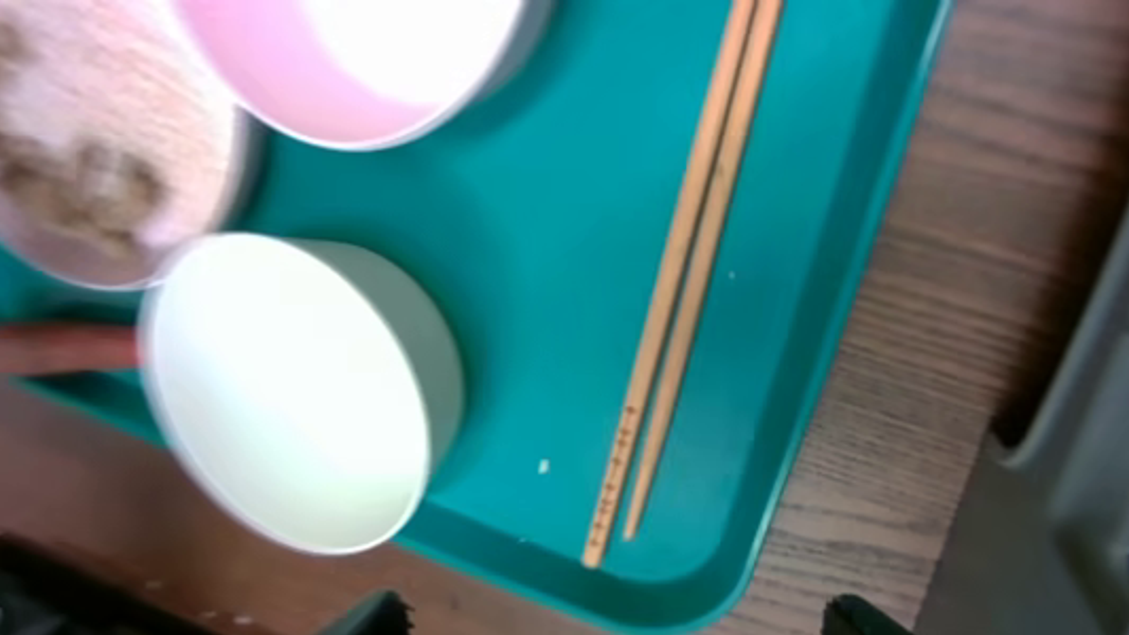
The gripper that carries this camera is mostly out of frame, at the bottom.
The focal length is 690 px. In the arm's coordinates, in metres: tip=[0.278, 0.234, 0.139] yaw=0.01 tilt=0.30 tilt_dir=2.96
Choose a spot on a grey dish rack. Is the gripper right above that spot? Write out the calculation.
Grey dish rack: at (1119, 538)
Going straight down, the gripper lands at: (745, 330)
Offset right in the picture ≈ 0.083 m
Offset up in the picture ≈ -0.011 m
Picture right, in the arm's axes = (cos(yaw), sin(yaw)) = (cos(0.01), sin(0.01)) = (1.000, 0.010)
Picture up, in the arm's axes = (-sin(yaw), cos(yaw)) = (-0.010, 1.000)
Move = offset right × picture right + offset up × picture up = 0.083 × (1.000, 0.010) + (-0.011) × (-0.010, 1.000) = (0.083, -0.010) m
New position = tip + move = (0.278, 0.234) + (0.083, -0.010) = (0.361, 0.224) m
Distance to move = √(0.083² + (-0.010)²) = 0.084 m
Lined up (within 0.02 m)? 0.084 ≥ 0.02, so no
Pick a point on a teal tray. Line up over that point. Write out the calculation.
Teal tray: at (517, 208)
Going straight down, the gripper lands at: (745, 330)
Offset right in the picture ≈ -0.080 m
Offset up in the picture ≈ 0.036 m
Picture right, in the arm's axes = (cos(yaw), sin(yaw)) = (cos(0.01), sin(0.01)) = (1.000, 0.010)
Picture up, in the arm's axes = (-sin(yaw), cos(yaw)) = (-0.010, 1.000)
Move = offset right × picture right + offset up × picture up = -0.080 × (1.000, 0.010) + 0.036 × (-0.010, 1.000) = (-0.080, 0.035) m
New position = tip + move = (0.278, 0.234) + (-0.080, 0.035) = (0.198, 0.269) m
Distance to move = √((-0.080)² + 0.035²) = 0.087 m
Lined up before the move (within 0.02 m)? 0.087 ≥ 0.02, so no
